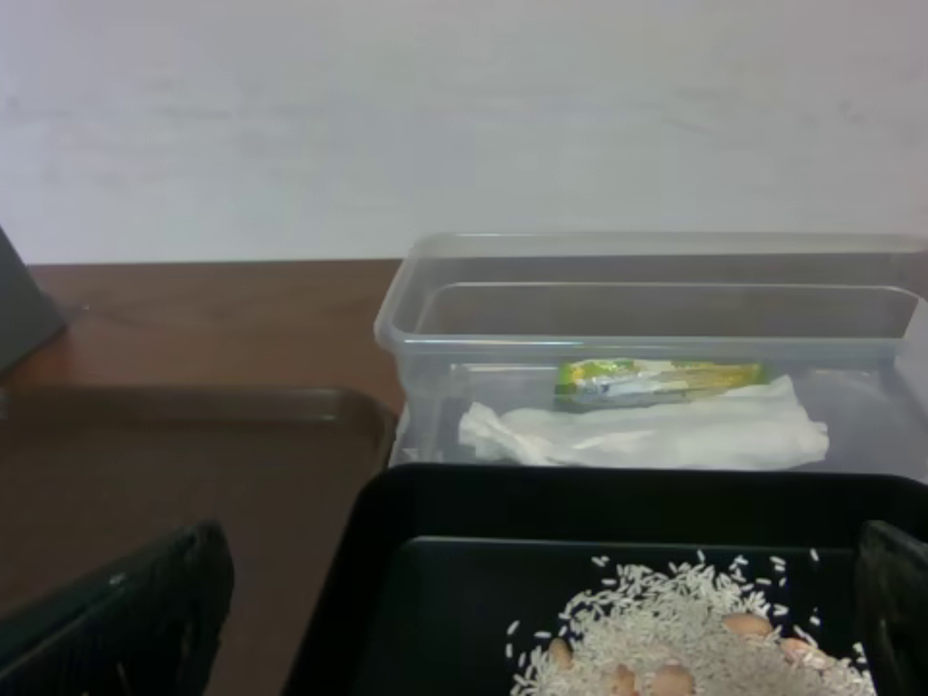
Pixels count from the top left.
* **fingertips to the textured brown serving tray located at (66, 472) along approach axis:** 8.5 inches
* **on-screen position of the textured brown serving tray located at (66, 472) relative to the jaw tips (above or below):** above
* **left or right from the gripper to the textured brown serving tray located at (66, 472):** left
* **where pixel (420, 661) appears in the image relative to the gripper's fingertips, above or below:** below
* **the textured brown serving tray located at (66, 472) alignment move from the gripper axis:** left by 10.4 inches / down by 5.5 inches
